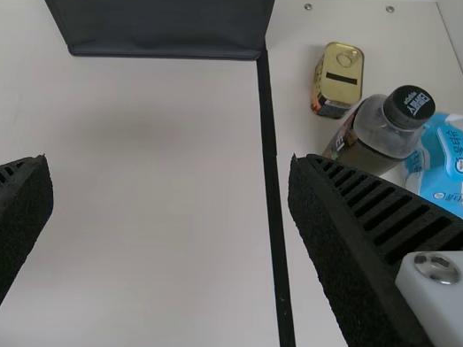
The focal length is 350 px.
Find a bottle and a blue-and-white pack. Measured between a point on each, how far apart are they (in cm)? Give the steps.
Bottle: pixel (378, 136), depth ≈ 34.2 cm
Blue-and-white pack: pixel (441, 169), depth ≈ 40.6 cm
Offset in the image plane ≈ 11.5 cm
Depth offset = 40.6 - 34.2 = 6.4 cm
Distance = √(offset in the image plane² + depth offset²) = √(11.5² + 6.4²) = 13.2 cm
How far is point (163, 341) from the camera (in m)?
0.379
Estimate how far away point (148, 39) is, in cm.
50.5
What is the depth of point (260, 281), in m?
0.406
